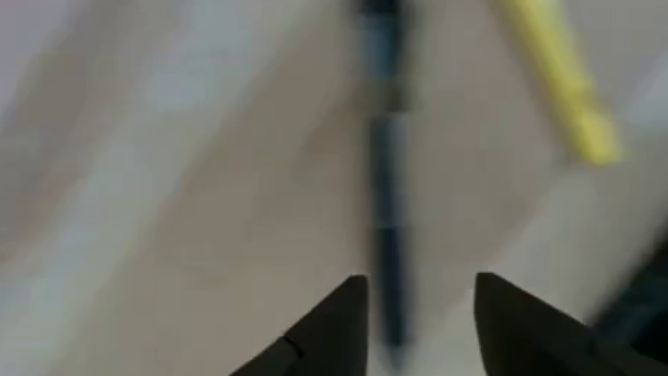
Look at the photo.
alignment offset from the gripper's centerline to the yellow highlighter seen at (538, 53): 3.9 centimetres right, then 4.9 centimetres up
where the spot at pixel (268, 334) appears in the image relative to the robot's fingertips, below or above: below
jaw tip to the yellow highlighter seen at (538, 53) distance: 8.1 centimetres
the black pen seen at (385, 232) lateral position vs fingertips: 0.7 centimetres left
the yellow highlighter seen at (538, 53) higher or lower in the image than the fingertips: higher
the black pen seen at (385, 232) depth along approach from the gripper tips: 4.1 centimetres
